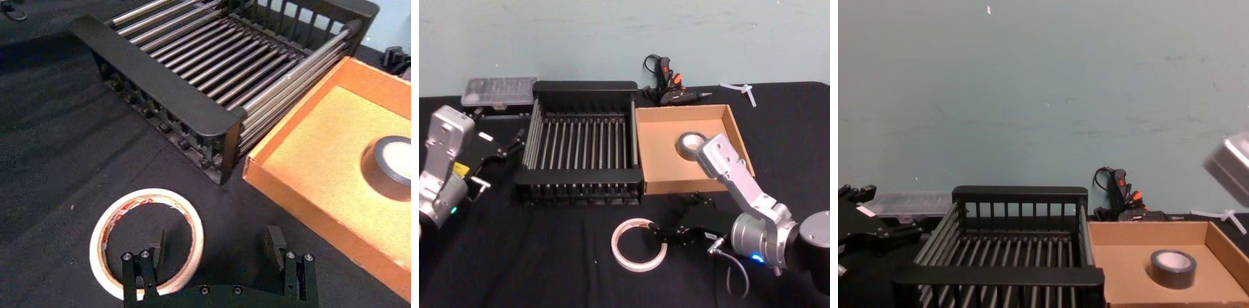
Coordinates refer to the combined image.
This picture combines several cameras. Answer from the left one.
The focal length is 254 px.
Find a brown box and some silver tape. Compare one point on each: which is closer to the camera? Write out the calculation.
Brown box: pixel (322, 144), depth ≈ 27.3 cm
Silver tape: pixel (393, 167), depth ≈ 22.6 cm
Depths: 22.6 < 27.3
Closer to the camera: silver tape
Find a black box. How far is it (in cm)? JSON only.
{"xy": [160, 91], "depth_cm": 19.7}
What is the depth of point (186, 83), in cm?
20.1
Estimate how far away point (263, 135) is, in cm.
26.2
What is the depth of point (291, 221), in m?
0.227
